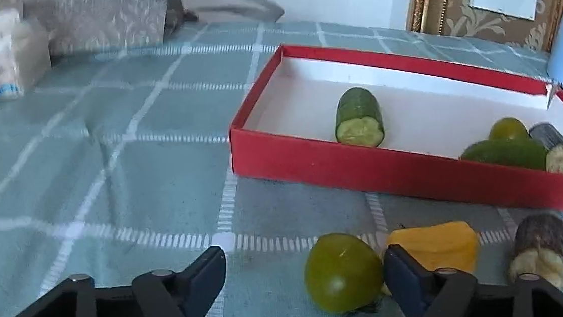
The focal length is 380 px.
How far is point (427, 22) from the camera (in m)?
0.673
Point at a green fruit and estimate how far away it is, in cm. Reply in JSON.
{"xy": [343, 269], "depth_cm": 14.8}
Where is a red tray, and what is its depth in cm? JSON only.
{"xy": [438, 108], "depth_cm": 33.9}
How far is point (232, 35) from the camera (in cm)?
50.8
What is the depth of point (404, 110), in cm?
33.0
